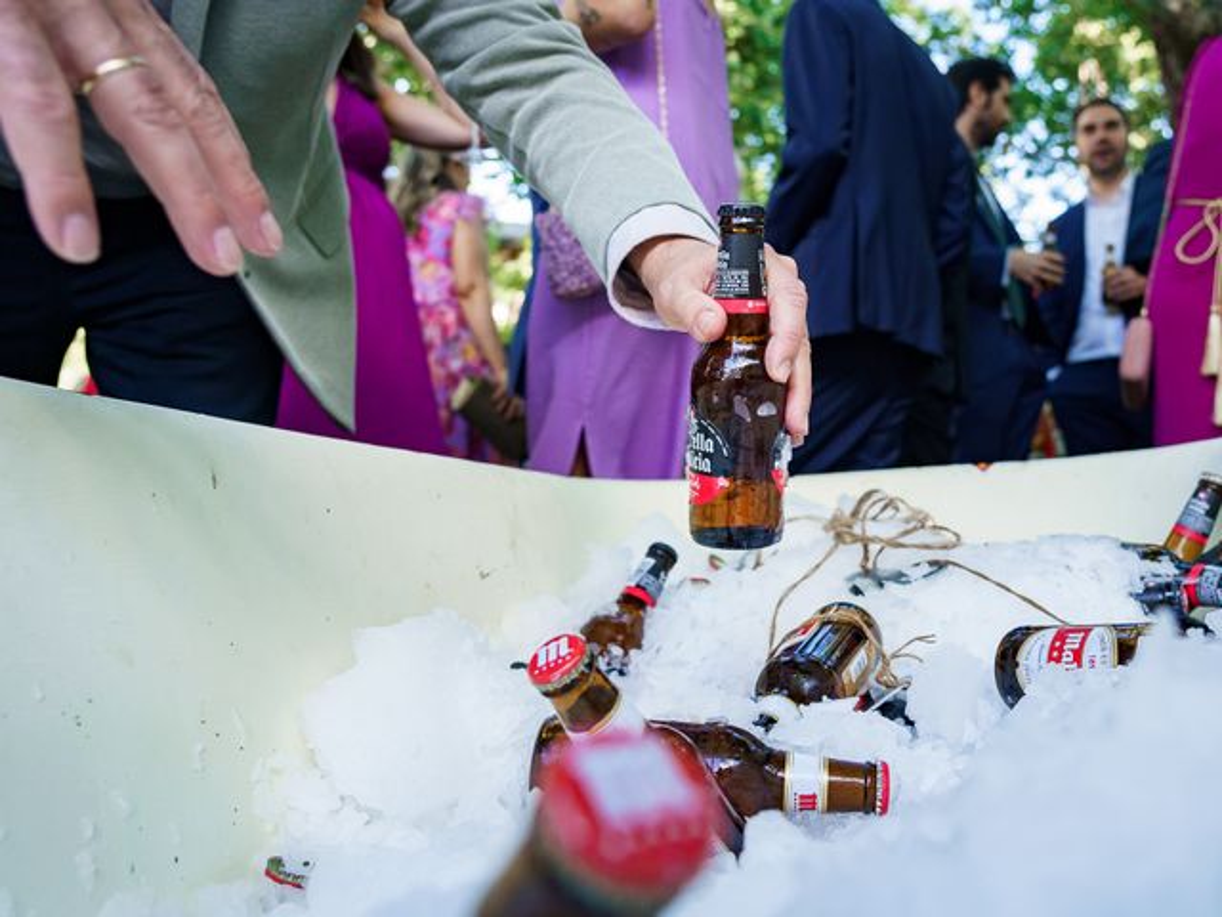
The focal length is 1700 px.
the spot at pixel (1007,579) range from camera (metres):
1.128
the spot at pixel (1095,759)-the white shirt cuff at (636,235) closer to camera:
spot at pixel (1095,759)
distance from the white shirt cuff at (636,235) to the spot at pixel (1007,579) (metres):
0.340
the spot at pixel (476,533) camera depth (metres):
1.208
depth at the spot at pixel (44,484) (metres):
0.868
